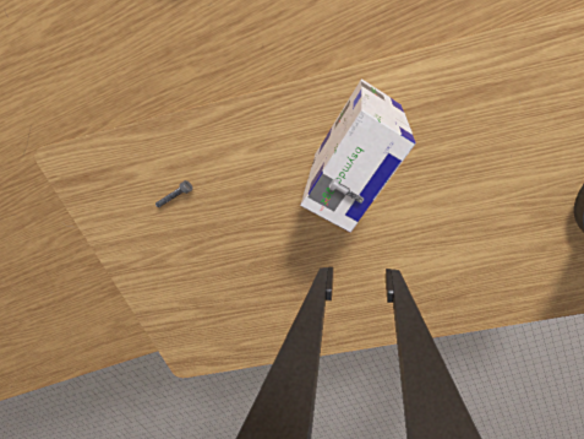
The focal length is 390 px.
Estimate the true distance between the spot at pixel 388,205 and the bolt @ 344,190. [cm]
approximately 13.0 centimetres
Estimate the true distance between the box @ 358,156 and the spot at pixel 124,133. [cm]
approximately 23.1 centimetres
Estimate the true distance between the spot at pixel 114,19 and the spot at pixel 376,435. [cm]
approximately 163.6 centimetres
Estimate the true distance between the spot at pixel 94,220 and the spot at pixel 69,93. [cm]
approximately 12.4 centimetres
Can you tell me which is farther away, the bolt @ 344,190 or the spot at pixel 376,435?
the spot at pixel 376,435
